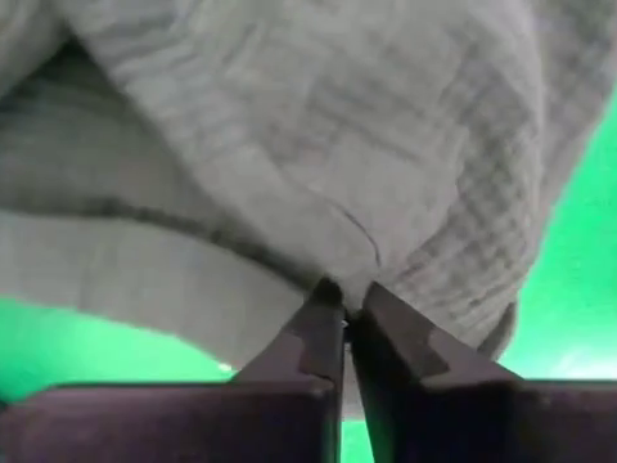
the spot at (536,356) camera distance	18.6 cm.
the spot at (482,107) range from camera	12.0 cm.
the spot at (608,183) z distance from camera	16.2 cm.
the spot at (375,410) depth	8.5 cm.
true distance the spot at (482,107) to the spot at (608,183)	8.1 cm.
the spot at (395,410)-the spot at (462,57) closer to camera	The spot at (395,410).
